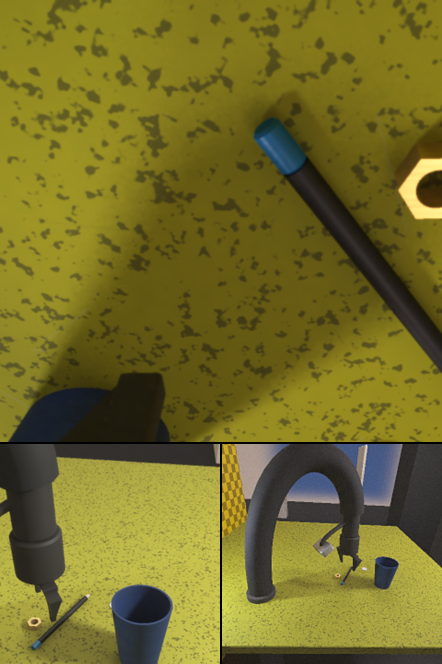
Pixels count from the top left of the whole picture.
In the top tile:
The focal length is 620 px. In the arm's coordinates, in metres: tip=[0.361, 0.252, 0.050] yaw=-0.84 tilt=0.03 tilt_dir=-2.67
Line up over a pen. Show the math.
Pen: pixel (355, 243)
Where the gripper would land: (308, 204)
Gap right in the picture ≈ 0.015 m
Gap up in the picture ≈ -0.008 m
Picture right, in the arm's axes = (cos(yaw), sin(yaw)) = (cos(-0.84), sin(-0.84)) = (0.667, -0.745)
Picture up, in the arm's axes = (-sin(yaw), cos(yaw)) = (0.745, 0.667)
Move = gap right × picture right + gap up × picture up = 0.015 × (0.667, -0.745) + (-0.008) × (0.745, 0.667) = (0.004, -0.017) m
New position = tip + move = (0.361, 0.252) + (0.004, -0.017) = (0.365, 0.235) m
Distance to move = √(0.004² + (-0.017)²) = 0.017 m
Lined up already (within 0.02 m)? 0.017 < 0.02, so yes
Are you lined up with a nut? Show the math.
Nut: pixel (440, 196)
Where the gripper would land: (308, 204)
Gap right in the picture ≈ 0.039 m
Gap up in the picture ≈ 0.006 m
Picture right, in the arm's axes = (cos(yaw), sin(yaw)) = (cos(-0.84), sin(-0.84)) = (0.667, -0.745)
Picture up, in the arm's axes = (-sin(yaw), cos(yaw)) = (0.745, 0.667)
Move = gap right × picture right + gap up × picture up = 0.039 × (0.667, -0.745) + 0.006 × (0.745, 0.667) = (0.030, -0.025) m
New position = tip + move = (0.361, 0.252) + (0.030, -0.025) = (0.391, 0.227) m
Distance to move = √(0.030² + (-0.025)²) = 0.039 m
Lined up (within 0.02 m)? 0.039 ≥ 0.02, so no
